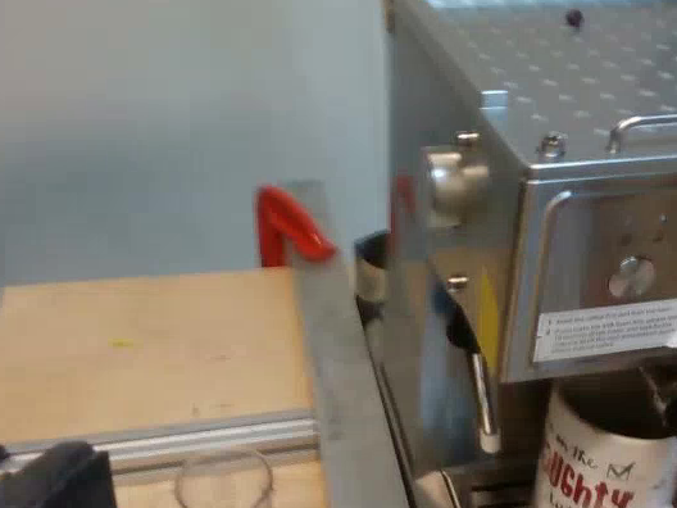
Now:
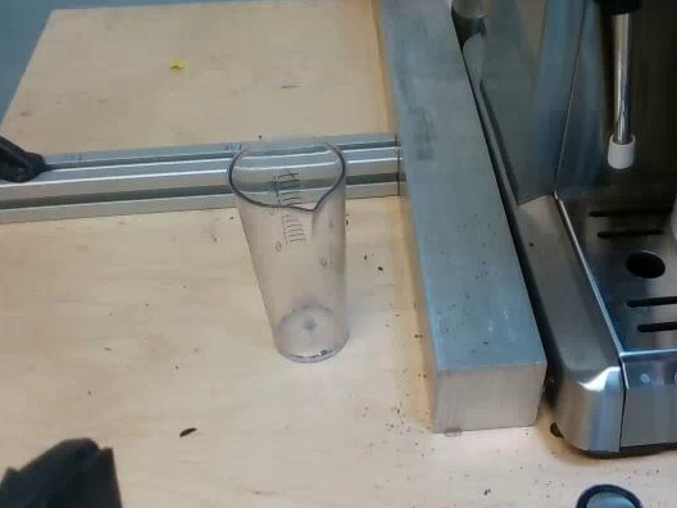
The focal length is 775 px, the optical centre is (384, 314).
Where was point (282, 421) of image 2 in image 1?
out of view
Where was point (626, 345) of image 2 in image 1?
out of view
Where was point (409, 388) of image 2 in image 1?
out of view
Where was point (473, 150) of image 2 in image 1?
[377, 429]
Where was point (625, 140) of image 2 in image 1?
[492, 432]
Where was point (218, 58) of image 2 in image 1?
[157, 332]
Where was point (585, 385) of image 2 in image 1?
out of view
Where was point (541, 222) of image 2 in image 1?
[433, 496]
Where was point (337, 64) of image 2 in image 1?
[261, 335]
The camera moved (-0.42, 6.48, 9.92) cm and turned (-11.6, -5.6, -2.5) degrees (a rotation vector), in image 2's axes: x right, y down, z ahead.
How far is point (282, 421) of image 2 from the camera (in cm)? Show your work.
Same point in image 1: out of view, so can't triangulate
Depth: about 38.2 cm
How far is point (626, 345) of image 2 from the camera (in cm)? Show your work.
Same point in image 1: out of view, so can't triangulate
Depth: about 33.9 cm
